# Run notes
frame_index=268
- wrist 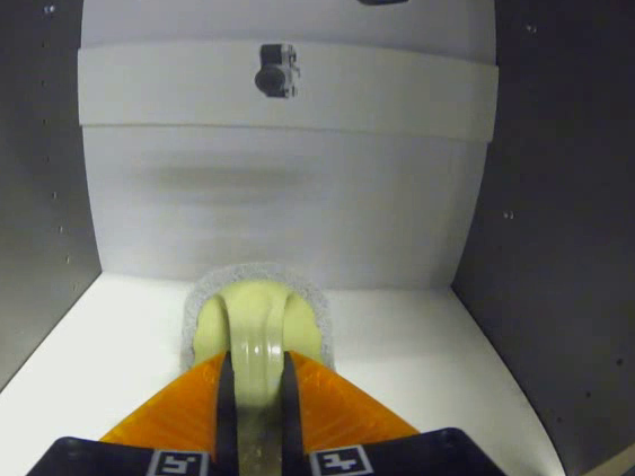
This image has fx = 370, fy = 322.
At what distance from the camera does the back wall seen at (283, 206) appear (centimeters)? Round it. 29 cm.
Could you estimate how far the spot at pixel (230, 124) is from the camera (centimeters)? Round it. 25 cm.
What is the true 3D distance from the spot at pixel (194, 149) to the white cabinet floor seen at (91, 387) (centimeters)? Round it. 21 cm.
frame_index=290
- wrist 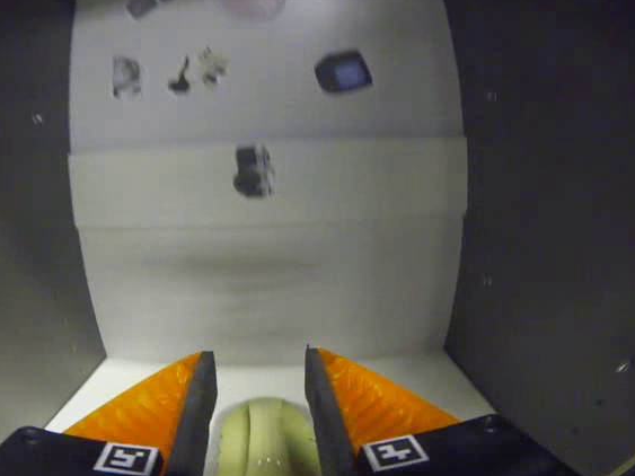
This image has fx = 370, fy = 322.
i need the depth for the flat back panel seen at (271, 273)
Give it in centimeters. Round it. 30 cm.
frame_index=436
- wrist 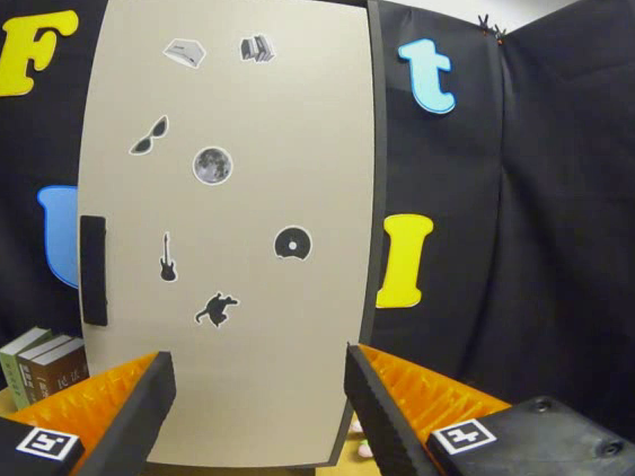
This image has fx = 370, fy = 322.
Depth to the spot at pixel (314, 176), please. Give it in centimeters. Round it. 38 cm.
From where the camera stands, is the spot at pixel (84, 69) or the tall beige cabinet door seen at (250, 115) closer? The tall beige cabinet door seen at (250, 115).
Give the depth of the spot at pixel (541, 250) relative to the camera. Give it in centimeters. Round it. 94 cm.
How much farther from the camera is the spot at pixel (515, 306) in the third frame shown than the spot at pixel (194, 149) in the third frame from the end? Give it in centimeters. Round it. 74 cm.
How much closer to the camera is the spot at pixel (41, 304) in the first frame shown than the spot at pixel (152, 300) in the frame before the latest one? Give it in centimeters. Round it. 9 cm.
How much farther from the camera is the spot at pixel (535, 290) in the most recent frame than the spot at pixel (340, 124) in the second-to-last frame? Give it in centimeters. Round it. 68 cm.
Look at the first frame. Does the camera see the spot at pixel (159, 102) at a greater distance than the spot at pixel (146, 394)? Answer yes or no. Yes.
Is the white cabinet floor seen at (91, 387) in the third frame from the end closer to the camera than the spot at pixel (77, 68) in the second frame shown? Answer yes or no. Yes.
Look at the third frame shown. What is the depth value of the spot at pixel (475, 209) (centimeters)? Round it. 101 cm.
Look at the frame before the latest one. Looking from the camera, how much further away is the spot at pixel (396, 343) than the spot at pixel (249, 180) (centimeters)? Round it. 6 cm.
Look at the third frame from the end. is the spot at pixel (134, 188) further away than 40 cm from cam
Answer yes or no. No.
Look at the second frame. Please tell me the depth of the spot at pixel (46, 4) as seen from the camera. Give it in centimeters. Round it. 18 cm.
